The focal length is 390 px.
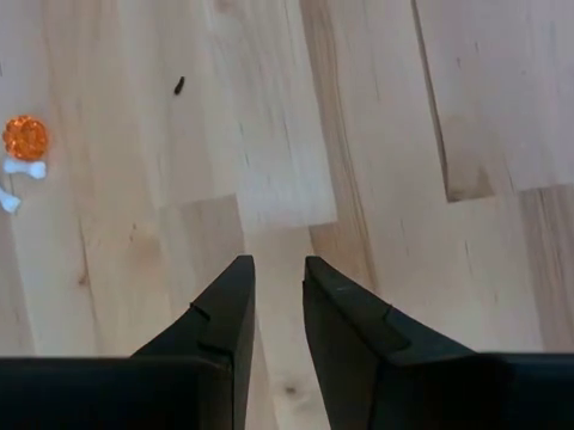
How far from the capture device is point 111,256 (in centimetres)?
19.2

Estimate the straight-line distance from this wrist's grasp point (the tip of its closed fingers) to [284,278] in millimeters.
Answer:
68

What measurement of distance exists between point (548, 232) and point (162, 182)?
164 millimetres

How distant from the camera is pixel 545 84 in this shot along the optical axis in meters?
0.154

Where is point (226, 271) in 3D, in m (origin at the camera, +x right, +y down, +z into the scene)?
(-0.015, 0.014, 0.093)

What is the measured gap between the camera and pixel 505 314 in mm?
162

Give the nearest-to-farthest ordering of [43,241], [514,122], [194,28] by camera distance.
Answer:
1. [514,122]
2. [194,28]
3. [43,241]

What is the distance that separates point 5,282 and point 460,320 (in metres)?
0.233

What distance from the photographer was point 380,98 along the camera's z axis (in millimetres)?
165

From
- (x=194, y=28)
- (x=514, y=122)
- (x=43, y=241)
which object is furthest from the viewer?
(x=43, y=241)

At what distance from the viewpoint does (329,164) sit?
0.170 m

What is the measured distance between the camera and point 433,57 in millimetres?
161

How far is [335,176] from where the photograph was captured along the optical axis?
6.70 inches

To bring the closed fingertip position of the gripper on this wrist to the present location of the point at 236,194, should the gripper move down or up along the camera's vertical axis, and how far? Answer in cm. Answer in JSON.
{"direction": "up", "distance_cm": 2.8}

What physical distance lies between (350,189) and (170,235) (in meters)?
0.088

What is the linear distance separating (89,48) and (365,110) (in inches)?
5.54

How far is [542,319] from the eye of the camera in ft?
0.523

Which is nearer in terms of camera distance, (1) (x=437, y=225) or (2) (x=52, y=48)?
(1) (x=437, y=225)

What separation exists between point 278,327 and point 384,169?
8.4cm

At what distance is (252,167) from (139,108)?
65mm

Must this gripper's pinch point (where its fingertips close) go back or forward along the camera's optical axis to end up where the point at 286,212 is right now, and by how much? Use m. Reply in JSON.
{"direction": "forward", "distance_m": 0.065}

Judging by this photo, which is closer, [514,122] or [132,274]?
[514,122]

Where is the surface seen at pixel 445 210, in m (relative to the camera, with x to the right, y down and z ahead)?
(0.063, -0.002, 0.163)

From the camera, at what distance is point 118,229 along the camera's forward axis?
0.190 m

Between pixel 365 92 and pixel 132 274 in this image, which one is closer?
pixel 365 92

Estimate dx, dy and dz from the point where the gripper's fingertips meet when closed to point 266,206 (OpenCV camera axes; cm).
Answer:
(-0.9, -2.2, 6.6)

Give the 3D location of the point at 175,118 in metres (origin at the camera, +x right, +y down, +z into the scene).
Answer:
(-0.054, -0.046, 0.181)
